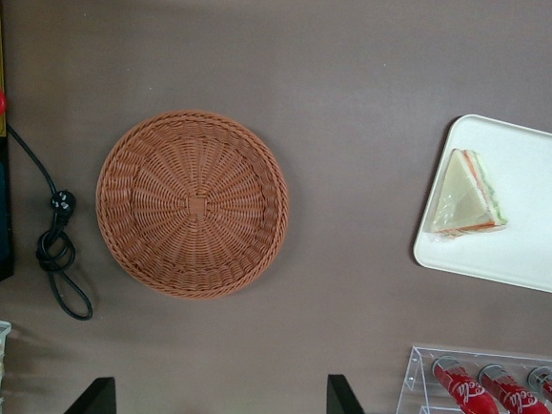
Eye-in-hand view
To reach the basket seen at (192, 196), does the sandwich need to go left or right, judging by the image?
=> Left
is the basket seen at (192, 196) more than 53 centimeters across
Reply YES or NO.
=> NO
